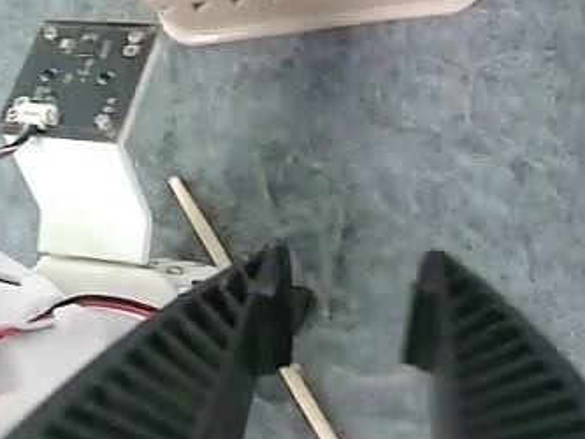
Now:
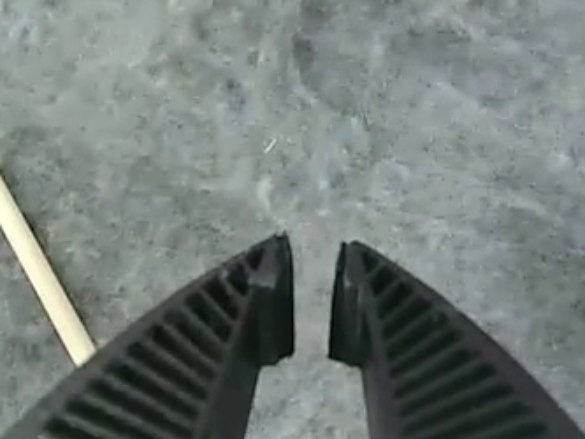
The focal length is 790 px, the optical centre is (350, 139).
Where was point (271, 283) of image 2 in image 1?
on the gripper
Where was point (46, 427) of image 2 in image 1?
on the gripper
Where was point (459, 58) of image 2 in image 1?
[344, 348]
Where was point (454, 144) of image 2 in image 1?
[359, 405]
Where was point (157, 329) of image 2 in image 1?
on the gripper
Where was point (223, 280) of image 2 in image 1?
on the gripper
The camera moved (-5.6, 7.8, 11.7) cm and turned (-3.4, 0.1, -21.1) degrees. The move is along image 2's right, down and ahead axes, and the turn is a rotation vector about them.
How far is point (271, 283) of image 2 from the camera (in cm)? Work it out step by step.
Same point in image 1: it moves with the camera, so can't triangulate
Depth by eye ≈ 11.8 cm
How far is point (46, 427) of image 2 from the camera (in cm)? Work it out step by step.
Same point in image 1: it moves with the camera, so can't triangulate
Depth by eye ≈ 8.8 cm
